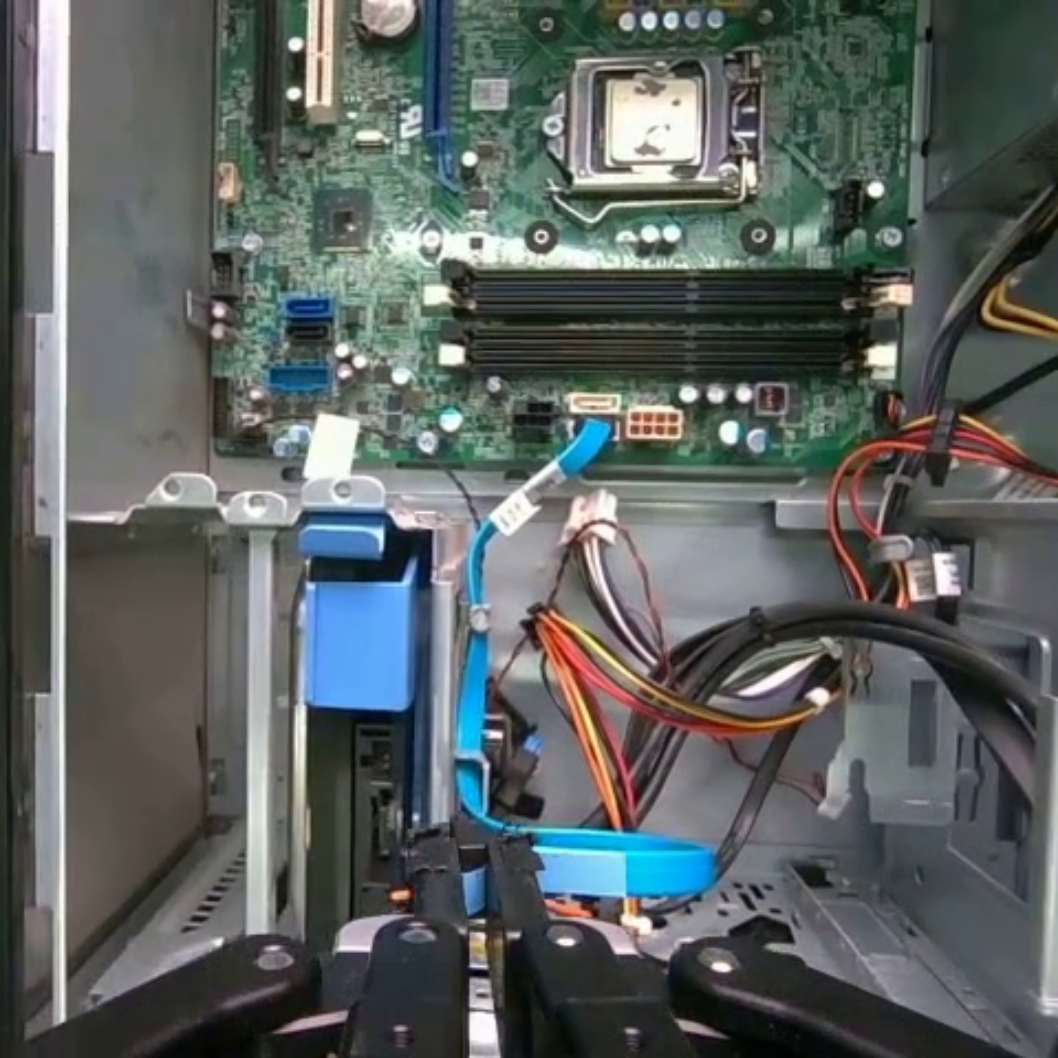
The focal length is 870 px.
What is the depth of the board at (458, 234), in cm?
31.3
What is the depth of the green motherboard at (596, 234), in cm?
31.3
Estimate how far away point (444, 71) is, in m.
0.310
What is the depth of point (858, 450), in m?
0.286
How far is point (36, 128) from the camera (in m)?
0.176
